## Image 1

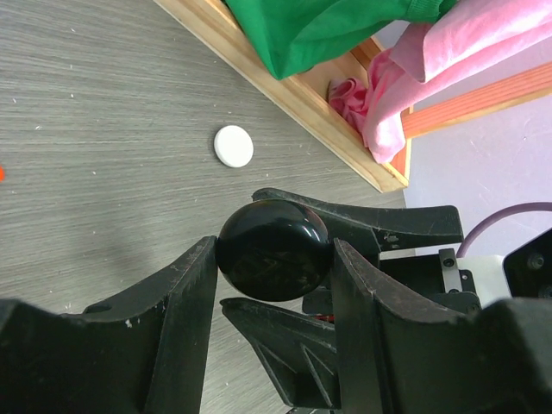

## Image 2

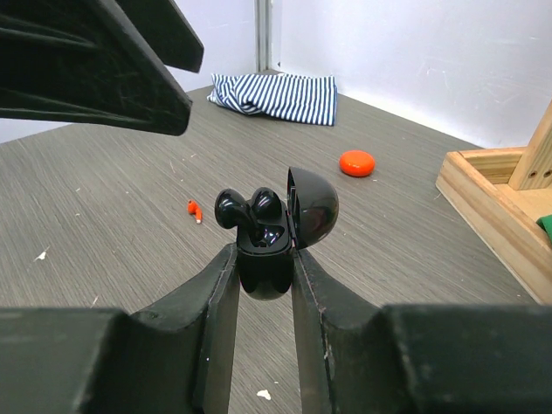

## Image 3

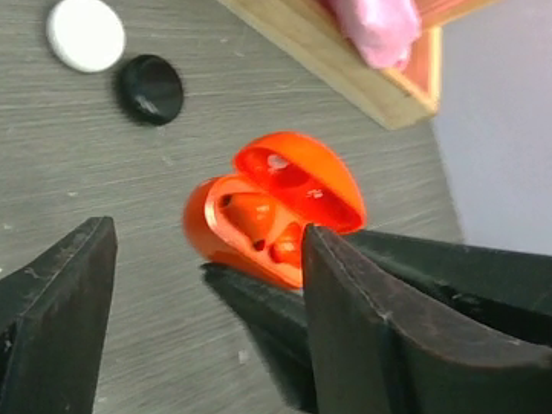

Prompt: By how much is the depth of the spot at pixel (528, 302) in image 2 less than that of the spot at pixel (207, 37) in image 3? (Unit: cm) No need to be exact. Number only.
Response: 13

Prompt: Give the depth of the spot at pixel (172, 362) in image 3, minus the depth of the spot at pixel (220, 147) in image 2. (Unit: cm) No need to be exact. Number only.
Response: -17

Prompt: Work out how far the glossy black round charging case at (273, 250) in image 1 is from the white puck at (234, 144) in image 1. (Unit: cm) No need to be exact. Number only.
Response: 28

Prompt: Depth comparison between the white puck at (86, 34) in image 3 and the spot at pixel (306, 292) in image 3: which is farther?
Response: white puck at (86, 34) in image 3

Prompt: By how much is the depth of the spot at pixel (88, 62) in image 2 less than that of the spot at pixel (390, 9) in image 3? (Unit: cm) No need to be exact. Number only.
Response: 35

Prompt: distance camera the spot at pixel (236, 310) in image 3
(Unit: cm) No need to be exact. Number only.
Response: 21

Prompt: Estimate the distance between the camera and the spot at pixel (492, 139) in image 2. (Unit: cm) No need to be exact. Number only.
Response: 57

